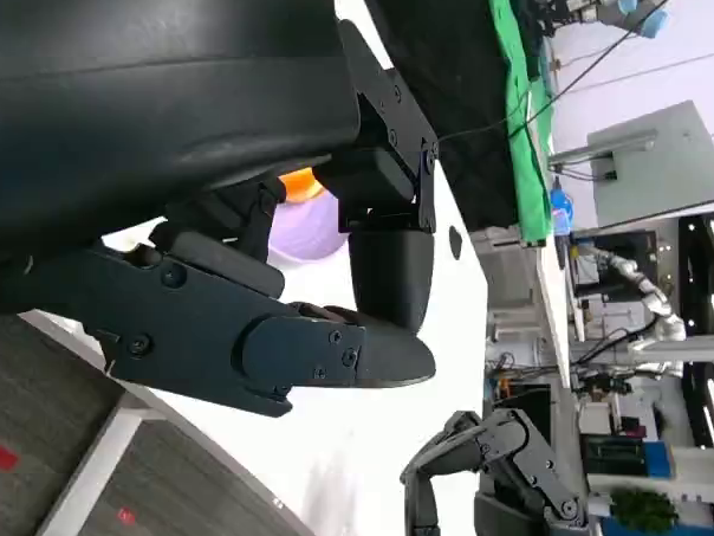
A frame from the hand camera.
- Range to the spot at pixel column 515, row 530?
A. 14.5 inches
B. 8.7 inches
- B. 8.7 inches
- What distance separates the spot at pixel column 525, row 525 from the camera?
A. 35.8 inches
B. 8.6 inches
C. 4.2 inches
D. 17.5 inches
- B. 8.6 inches
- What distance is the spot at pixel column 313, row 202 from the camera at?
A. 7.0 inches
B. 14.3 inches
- B. 14.3 inches
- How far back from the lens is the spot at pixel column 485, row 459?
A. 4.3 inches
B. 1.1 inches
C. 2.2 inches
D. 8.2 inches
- D. 8.2 inches
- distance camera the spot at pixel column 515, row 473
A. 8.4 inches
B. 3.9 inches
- A. 8.4 inches
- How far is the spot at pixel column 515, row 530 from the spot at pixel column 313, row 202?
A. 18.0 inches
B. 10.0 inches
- B. 10.0 inches
